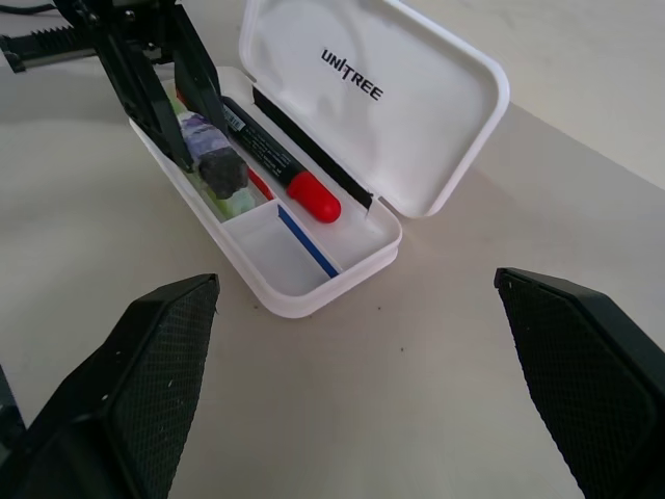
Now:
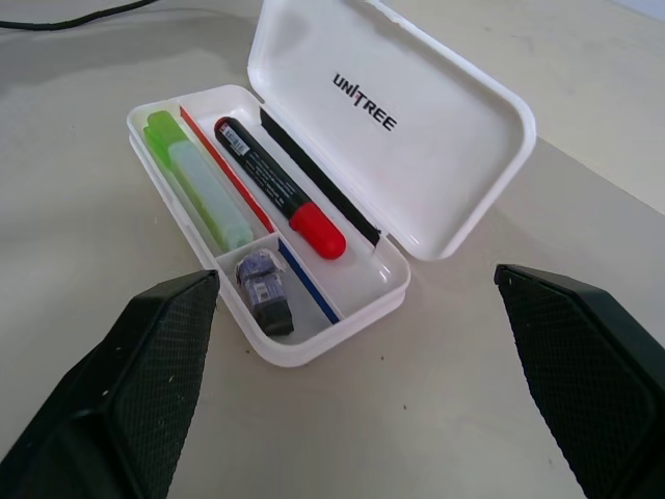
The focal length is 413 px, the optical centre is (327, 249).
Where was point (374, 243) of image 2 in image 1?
[367, 206]
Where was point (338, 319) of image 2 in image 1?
[337, 273]
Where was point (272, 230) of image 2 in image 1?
[272, 197]
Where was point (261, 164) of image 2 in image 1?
[257, 138]
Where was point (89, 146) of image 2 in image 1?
[91, 127]
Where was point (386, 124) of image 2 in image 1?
[373, 94]
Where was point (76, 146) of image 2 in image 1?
[78, 128]
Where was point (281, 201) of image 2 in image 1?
[278, 171]
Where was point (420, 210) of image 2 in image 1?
[407, 172]
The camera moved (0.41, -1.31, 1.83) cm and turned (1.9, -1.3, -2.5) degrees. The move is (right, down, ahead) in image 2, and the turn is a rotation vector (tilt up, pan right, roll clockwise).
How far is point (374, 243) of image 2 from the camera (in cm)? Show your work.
In image 1: (367, 206)
Lens distortion: small
With the camera's turn undone = (367, 206) rotated by (-1.9, 1.3, 2.5) degrees = (378, 222)
Parallax in y = 222 − 243 = -21 px
Pixels from centre = 222 − 249 = -27 px
Depth = (focal length × move down − pixels from centre × move ahead) ÷ parallax = (413 × (-1.31) − (-27) × 1.83) ÷ (-21) = (-541.03 − (-49.41)) ÷ (-21) = -491.62 ÷ (-21) = 23.4 cm
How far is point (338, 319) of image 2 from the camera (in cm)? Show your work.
In image 1: (337, 273)
Lens distortion: small
With the camera's turn undone = (337, 273) rotated by (-1.9, 1.3, 2.5) degrees = (345, 287)
Parallax in y = 287 − 319 = -32 px
Pixels from centre = 287 − 249 = 38 px
Depth = (focal length × move down − pixels from centre × move ahead) ÷ parallax = (413 × (-1.31) − 38 × 1.83) ÷ (-32) = (-541.03 − 69.54) ÷ (-32) = -610.57 ÷ (-32) = 19.1 cm
